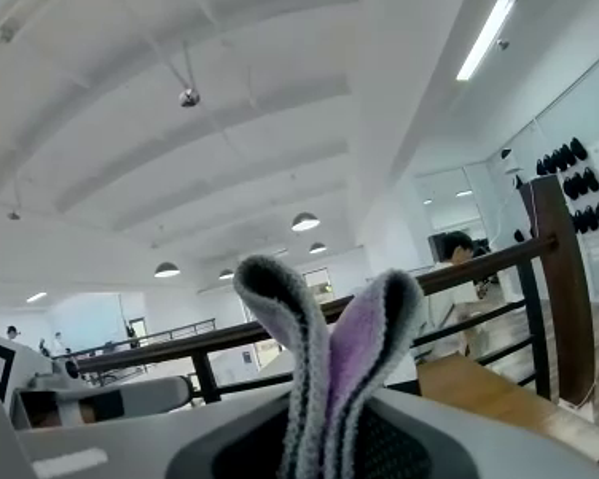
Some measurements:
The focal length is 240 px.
Depth reading at the point at (x=356, y=64)? In cm, please. Answer in a sentence. -> The point at (x=356, y=64) has a depth from the camera of 281 centimetres.
Find the depth of the point at (x=394, y=116). In cm, please. Answer in a sentence. -> The depth of the point at (x=394, y=116) is 218 centimetres.
Is the point at (x=434, y=73) in front of the point at (x=491, y=210), as seen from the camera? -> yes
How far back from the lens is the point at (x=435, y=363)? In cm, please. Answer in a sentence. -> The point at (x=435, y=363) sits 67 centimetres from the camera.
Between the point at (x=435, y=363) and the point at (x=521, y=77), what's the distance? In cm, please. Answer in a sentence. -> The Euclidean distance from the point at (x=435, y=363) to the point at (x=521, y=77) measures 362 centimetres.
